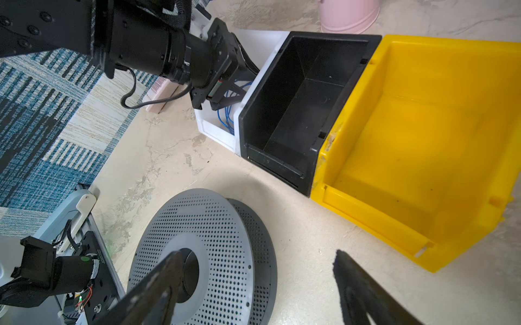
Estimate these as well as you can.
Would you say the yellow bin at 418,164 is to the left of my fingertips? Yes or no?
No.
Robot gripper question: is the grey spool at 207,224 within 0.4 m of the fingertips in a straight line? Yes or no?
Yes.
